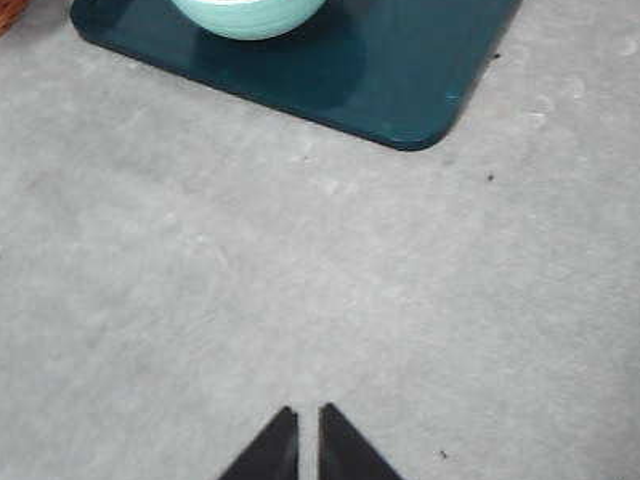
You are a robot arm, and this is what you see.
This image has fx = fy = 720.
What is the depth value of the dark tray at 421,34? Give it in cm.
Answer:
Around 44.2 cm.
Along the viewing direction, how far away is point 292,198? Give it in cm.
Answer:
40.0 cm, roughly.
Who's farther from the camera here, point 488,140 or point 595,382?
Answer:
The farther one is point 488,140.
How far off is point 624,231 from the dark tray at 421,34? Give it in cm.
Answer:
About 16.8 cm, straight-line.
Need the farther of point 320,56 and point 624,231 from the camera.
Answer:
Point 320,56 is the farther one.
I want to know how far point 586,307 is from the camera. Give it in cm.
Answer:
35.3 cm from the camera.
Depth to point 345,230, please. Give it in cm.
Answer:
Maybe 38.7 cm.
